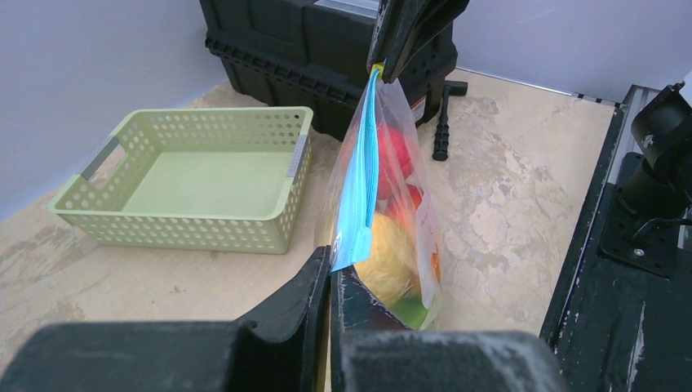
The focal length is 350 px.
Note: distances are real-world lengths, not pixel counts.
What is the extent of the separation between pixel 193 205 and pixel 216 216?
0.151 metres

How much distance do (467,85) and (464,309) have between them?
42.3 centimetres

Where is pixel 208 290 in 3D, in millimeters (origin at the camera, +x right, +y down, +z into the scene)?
(-170, 111, 419)

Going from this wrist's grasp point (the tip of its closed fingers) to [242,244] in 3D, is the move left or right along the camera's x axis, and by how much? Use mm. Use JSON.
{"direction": "left", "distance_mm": 124}

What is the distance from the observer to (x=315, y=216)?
0.482 m

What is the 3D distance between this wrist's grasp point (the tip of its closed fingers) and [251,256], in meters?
0.324

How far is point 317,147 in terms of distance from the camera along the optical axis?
0.575 metres

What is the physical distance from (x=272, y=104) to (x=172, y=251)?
1.028 ft

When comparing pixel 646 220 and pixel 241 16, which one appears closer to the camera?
pixel 646 220

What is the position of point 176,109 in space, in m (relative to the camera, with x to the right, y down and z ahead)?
(-0.266, -0.134, 0.536)

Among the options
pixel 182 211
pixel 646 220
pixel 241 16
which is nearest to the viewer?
pixel 646 220

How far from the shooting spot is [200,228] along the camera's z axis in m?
0.406

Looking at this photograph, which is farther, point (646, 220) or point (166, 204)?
point (166, 204)

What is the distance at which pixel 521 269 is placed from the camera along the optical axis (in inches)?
15.98

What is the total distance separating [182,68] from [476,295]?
0.668 metres

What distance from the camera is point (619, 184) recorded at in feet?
1.534

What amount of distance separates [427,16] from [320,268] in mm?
179

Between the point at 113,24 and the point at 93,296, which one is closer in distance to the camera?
the point at 93,296

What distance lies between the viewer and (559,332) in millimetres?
352

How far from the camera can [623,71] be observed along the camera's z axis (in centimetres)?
60.8

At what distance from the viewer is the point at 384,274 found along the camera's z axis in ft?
0.725

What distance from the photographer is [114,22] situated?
1.854ft

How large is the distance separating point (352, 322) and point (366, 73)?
0.404 metres

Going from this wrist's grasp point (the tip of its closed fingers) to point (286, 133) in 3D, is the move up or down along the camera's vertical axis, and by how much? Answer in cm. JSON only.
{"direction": "up", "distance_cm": 12.3}

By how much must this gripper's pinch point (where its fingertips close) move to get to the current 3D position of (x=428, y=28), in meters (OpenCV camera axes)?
(0.060, -0.137, 0.085)

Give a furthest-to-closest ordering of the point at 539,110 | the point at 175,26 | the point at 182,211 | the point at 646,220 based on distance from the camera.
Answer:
the point at 175,26, the point at 539,110, the point at 182,211, the point at 646,220

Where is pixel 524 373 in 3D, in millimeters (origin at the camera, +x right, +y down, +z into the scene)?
(15, 15, 30)
